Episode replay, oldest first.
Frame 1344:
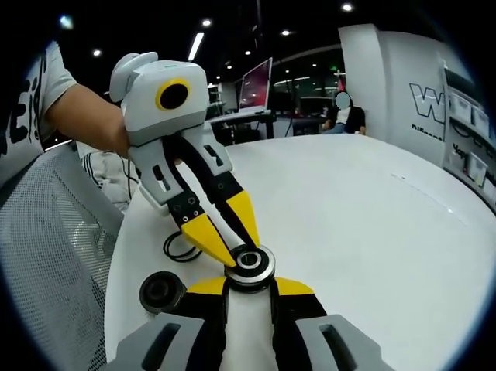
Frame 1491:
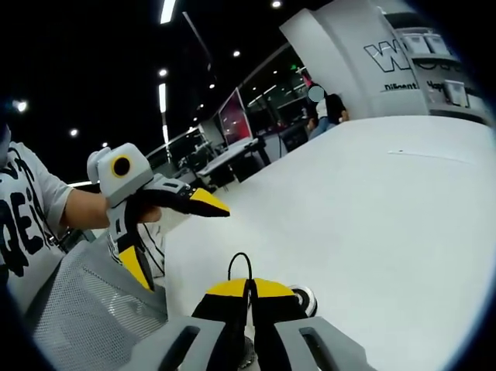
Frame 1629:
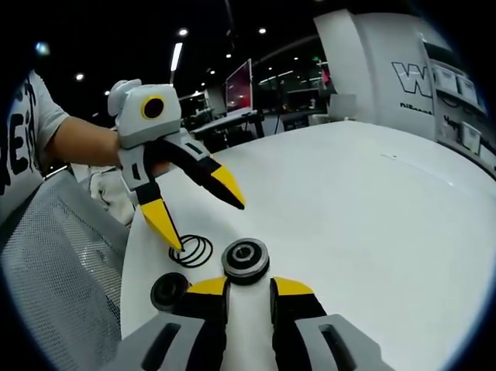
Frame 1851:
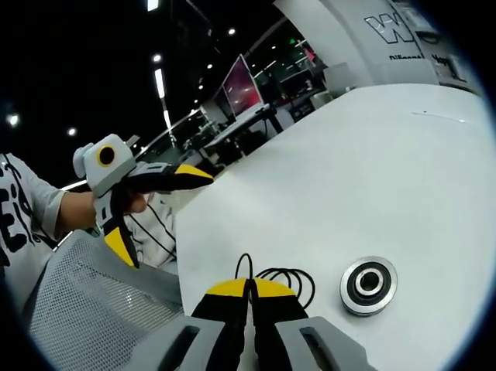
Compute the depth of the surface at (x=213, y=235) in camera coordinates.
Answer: approximately 25.6 centimeters
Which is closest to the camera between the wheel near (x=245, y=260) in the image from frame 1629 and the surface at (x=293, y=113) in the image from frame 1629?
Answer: the wheel near (x=245, y=260) in the image from frame 1629
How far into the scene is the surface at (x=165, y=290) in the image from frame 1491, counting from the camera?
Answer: approximately 24.2 centimeters
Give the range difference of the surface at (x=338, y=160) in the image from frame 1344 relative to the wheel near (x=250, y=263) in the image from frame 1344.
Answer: approximately 25.6 centimeters
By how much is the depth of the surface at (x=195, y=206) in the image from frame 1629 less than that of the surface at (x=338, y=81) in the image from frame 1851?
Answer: 115.4 centimeters
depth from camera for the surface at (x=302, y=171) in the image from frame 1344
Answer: approximately 32.3 centimeters
